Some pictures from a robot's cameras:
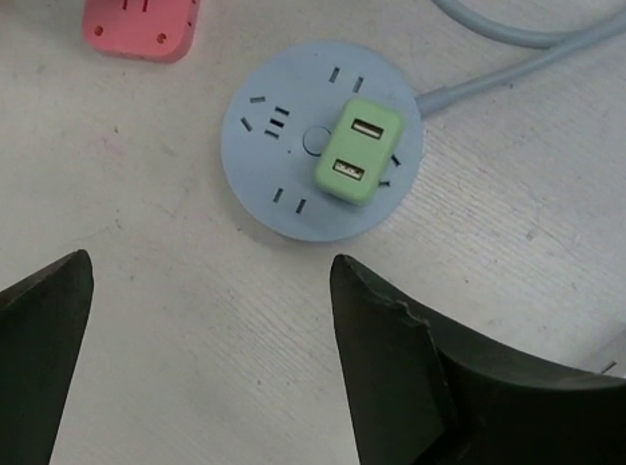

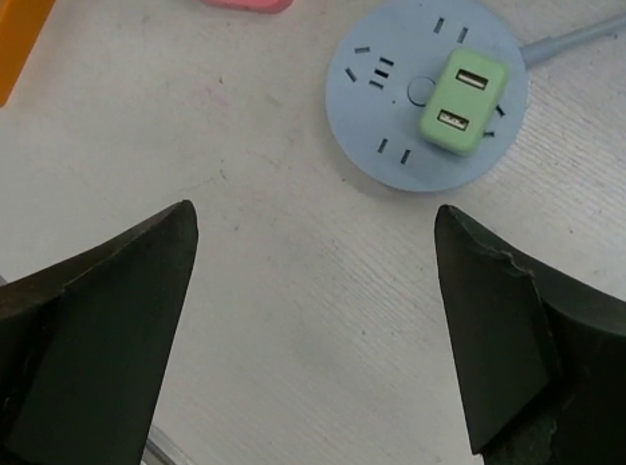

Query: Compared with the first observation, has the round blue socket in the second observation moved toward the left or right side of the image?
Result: Right
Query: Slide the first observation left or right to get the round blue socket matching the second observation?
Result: Right
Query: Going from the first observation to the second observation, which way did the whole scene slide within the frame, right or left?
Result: Right
